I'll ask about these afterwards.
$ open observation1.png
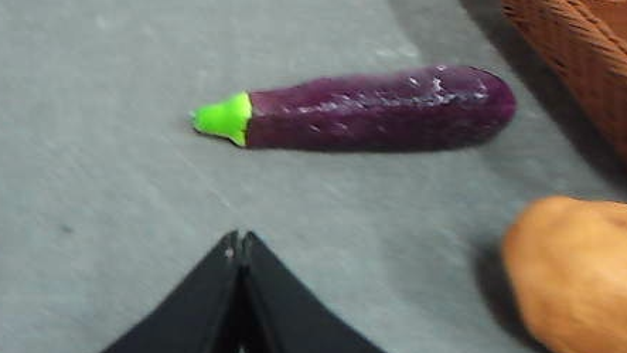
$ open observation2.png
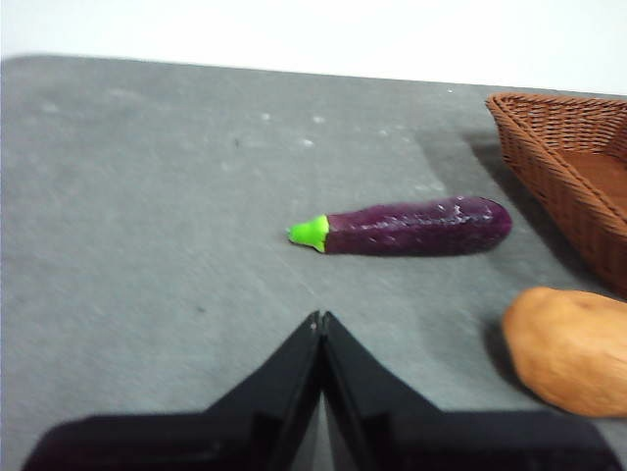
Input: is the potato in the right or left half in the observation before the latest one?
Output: Right
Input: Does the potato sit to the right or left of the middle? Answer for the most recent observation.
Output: Right
